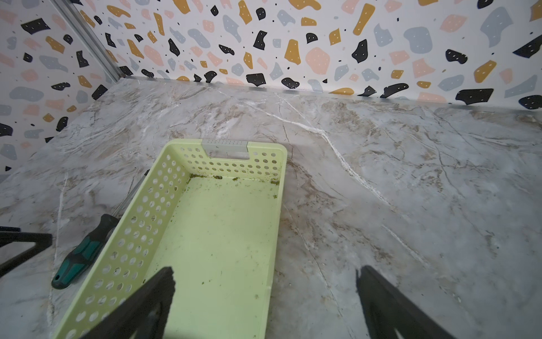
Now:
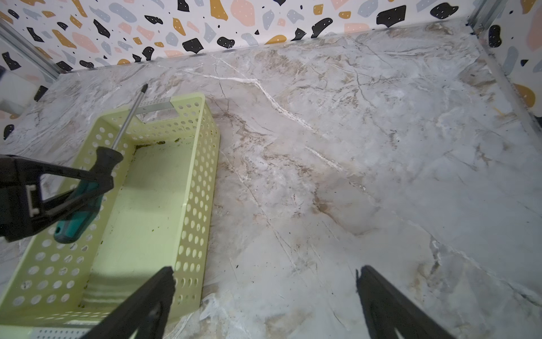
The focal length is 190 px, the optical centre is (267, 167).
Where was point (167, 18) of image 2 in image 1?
[240, 51]
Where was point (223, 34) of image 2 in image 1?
[290, 75]
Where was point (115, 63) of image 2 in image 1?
[174, 78]
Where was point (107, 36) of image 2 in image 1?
[177, 54]
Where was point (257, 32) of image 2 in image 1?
[325, 81]
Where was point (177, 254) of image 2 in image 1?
out of view
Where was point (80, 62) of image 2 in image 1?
[142, 70]
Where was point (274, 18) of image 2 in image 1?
[348, 72]
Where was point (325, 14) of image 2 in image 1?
[403, 79]
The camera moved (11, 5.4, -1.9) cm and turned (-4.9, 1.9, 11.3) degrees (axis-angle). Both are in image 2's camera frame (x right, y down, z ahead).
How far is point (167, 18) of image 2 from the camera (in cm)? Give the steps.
Match in image 1: (240, 51)
Lens distortion: small, but non-square pixels can throw off triangulation
Estimated depth ≈ 48.1 cm
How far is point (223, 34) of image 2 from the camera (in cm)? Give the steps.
Match in image 1: (290, 75)
Lens distortion: small, but non-square pixels can throw off triangulation
Estimated depth ≈ 49.8 cm
